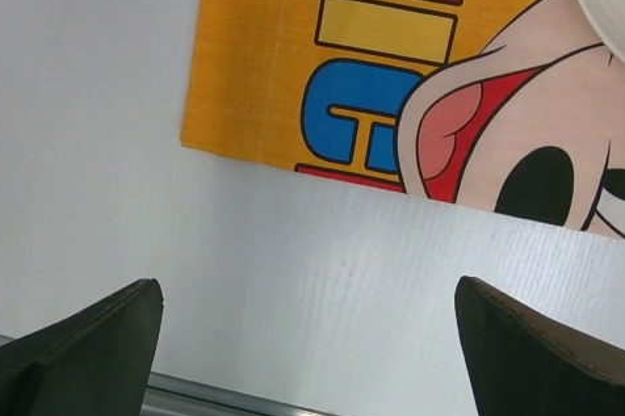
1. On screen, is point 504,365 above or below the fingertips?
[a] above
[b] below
[b] below
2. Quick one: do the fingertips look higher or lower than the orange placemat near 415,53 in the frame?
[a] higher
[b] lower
[b] lower
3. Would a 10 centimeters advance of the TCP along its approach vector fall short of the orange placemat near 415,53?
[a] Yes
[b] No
[a] Yes
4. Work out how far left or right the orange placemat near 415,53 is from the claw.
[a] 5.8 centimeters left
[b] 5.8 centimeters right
[b] 5.8 centimeters right
